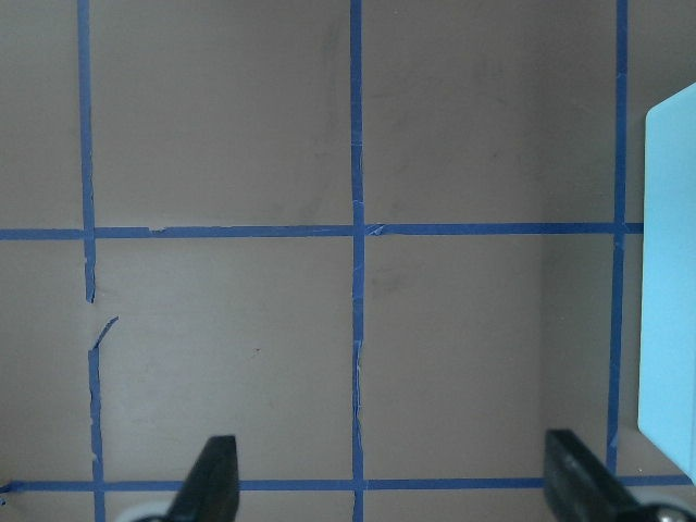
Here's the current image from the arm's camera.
I'd like to know the distance between the surface at [120, 170] and the surface at [650, 328]. In centimeters, please. Number only.
49.7
Less than 24 centimetres from the camera: is that where the surface at [674, 49] is?
no
Tell me if the surface at [333, 397] is beyond 20 centimetres from the camera.
yes
How far does the surface at [120, 170] lie from the point of view of this shot (centimeters)? Number only.
45.4
Compute the depth of the surface at [95, 289] in camera coordinates. In centimeters, please. Number only.
46.2
What depth would a depth sensor at the camera report for the surface at [12, 131] (centimeters)? Number only.
45.1
